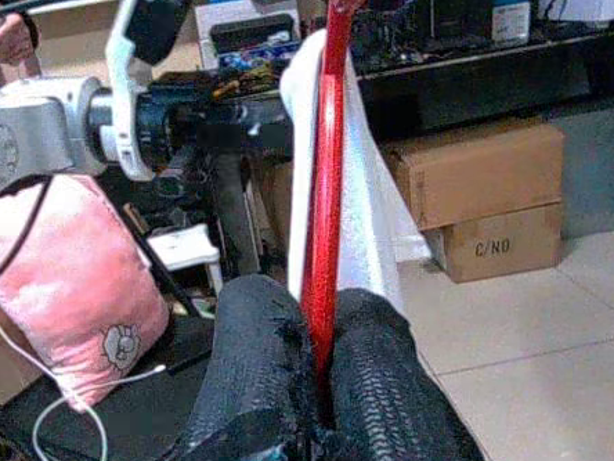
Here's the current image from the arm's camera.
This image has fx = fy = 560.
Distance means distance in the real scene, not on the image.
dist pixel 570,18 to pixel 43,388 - 61.6 inches
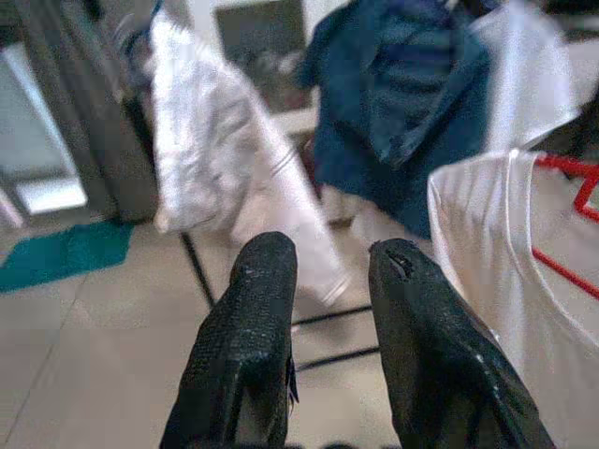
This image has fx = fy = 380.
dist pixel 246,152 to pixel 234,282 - 19.5 inches
